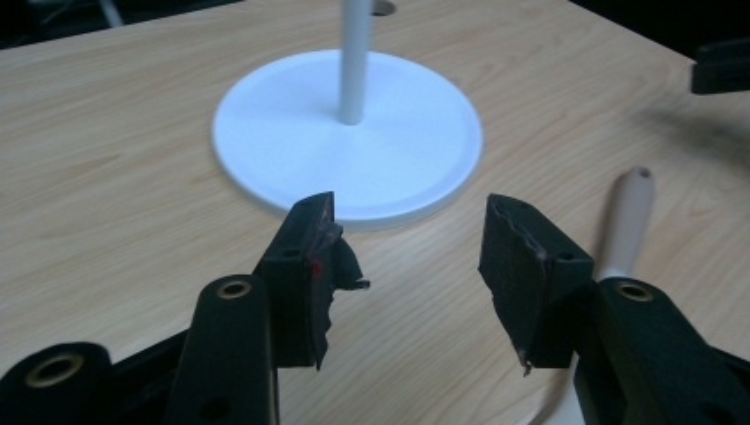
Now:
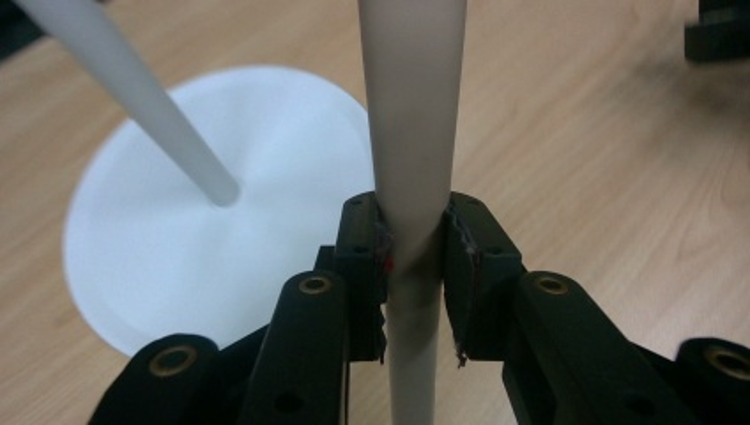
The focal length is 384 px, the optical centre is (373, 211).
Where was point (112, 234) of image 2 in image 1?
[253, 127]
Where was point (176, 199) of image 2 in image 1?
[308, 115]
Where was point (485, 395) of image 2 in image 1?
hidden
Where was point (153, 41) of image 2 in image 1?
[285, 29]
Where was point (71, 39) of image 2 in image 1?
out of view
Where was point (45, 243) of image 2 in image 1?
[187, 129]
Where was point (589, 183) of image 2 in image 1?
[621, 162]
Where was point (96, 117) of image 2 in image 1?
[236, 63]
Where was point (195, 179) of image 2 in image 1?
[344, 90]
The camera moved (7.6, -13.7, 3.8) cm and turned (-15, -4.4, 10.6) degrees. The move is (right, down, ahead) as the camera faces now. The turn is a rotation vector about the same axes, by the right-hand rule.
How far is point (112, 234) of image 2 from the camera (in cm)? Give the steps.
Same point in image 1: (253, 127)
Lens distortion: small
With the camera's turn undone = (253, 127) rotated by (15, 4.4, -10.6) degrees = (252, 40)
Parallax in y = 40 - 234 = -194 px
Pixels from centre = 40 - 211 = -171 px
Depth = (focal length * move down - pixels from centre * move ahead) / parallax = (384 * (-13.7) - (-171) * 3.8) / (-194) = (-5260.8 - (-649.8)) / (-194) = -4611 / (-194) = 23.8 cm
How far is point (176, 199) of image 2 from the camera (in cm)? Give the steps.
Same point in image 1: (308, 115)
Lens distortion: small
With the camera's turn undone = (308, 115) rotated by (15, 4.4, -10.6) degrees = (305, 13)
Parallax in y = 13 - 199 = -186 px
Pixels from centre = 13 - 211 = -198 px
Depth = (focal length * move down - pixels from centre * move ahead) / parallax = (384 * (-13.7) - (-198) * 3.8) / (-186) = (-5260.8 - (-752.4)) / (-186) = -4508.4 / (-186) = 24.2 cm
